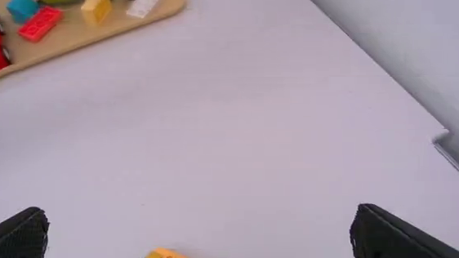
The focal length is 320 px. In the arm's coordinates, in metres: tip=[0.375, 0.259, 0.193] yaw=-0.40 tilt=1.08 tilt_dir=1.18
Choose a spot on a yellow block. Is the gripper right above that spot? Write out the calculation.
Yellow block: at (95, 8)
Going straight down, the gripper lands: below the picture
Gap right in the picture ~ -0.159 m
Gap up in the picture ~ 0.363 m
Picture right, in the arm's axes = (cos(yaw), sin(yaw)) = (cos(-0.40), sin(-0.40)) = (0.921, -0.389)
Picture up, in the arm's axes = (-sin(yaw), cos(yaw)) = (0.389, 0.921)
Move = gap right * picture right + gap up * picture up = -0.159 * (0.921, -0.389) + 0.363 * (0.389, 0.921) = (-0.005, 0.396) m
Goal = tip + move = (0.375, 0.259) + (-0.005, 0.396) = (0.370, 0.655) m
Distance to move = sqrt((-0.005)**2 + 0.396**2) = 0.396 m
Lined up (within 0.02 m)? 0.396 >= 0.02, so no
